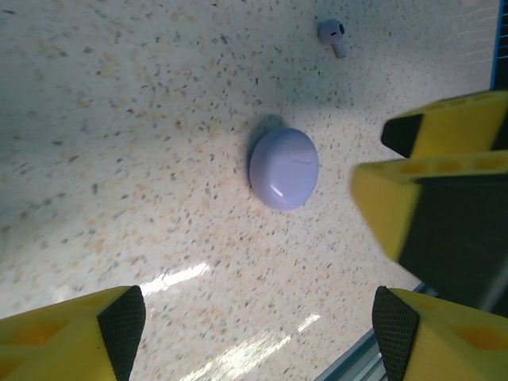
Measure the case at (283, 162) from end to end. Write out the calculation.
True size ≈ 4.8 cm
Endpoints: (283, 128), (283, 210)
Apparent size = 210 − 128 = 82 px
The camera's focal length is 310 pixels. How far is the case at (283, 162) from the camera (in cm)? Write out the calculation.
Depth = focal length × true size / apparent size = 310 × 4.8 / 82 = 18.1 cm
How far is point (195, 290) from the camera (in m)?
0.166
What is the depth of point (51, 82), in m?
0.111
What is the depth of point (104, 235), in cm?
13.0
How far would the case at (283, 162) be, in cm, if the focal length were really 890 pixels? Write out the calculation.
Depth = focal length × true size / apparent size = 890 × 4.8 / 82 = 52.1 cm
